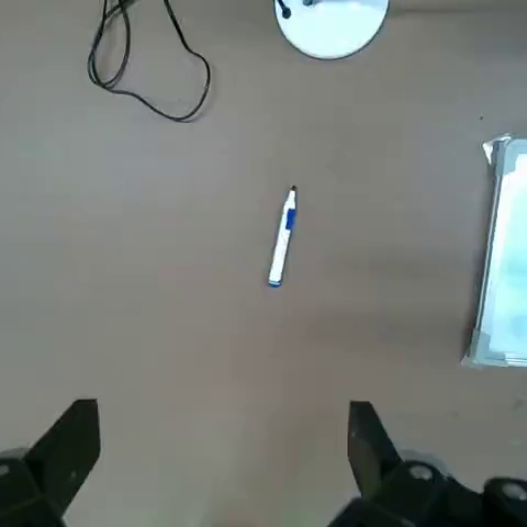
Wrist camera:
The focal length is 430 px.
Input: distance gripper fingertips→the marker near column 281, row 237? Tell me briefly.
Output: Close to 42.8 centimetres.
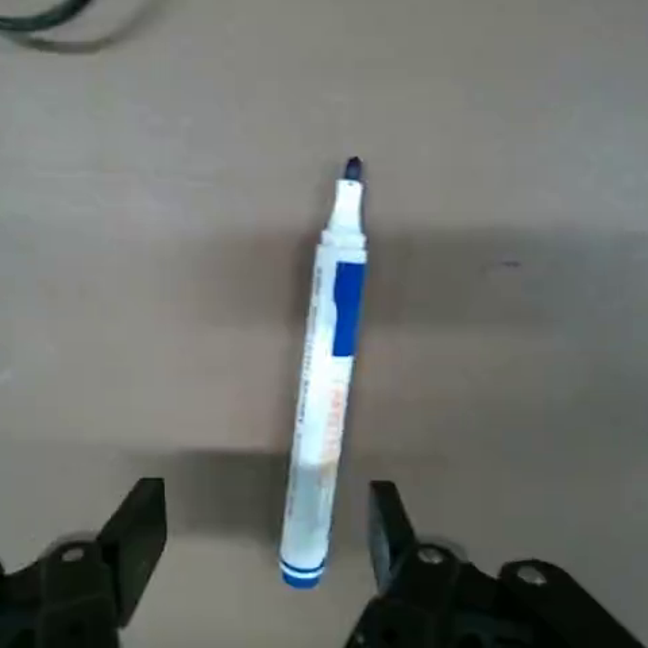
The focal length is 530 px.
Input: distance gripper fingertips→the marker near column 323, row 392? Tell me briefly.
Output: Close to 3.6 centimetres.
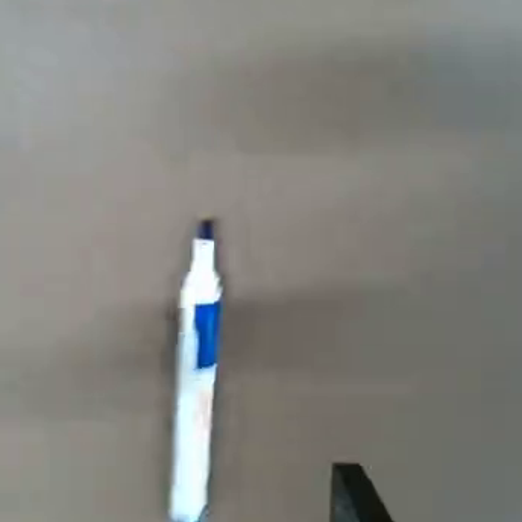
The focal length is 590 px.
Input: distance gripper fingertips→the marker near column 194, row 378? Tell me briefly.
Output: Close to 8.4 centimetres.
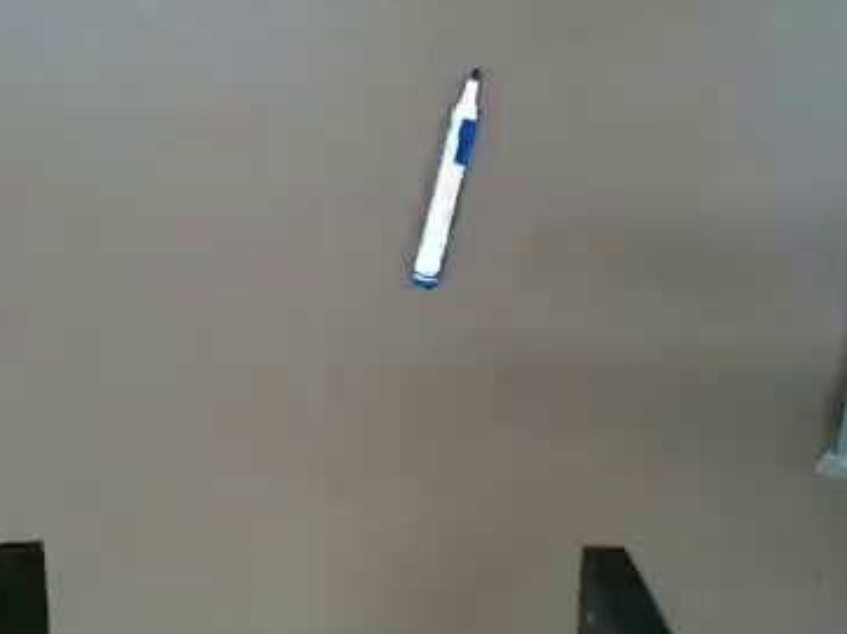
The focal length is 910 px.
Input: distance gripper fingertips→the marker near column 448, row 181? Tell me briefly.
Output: Close to 42.1 centimetres.
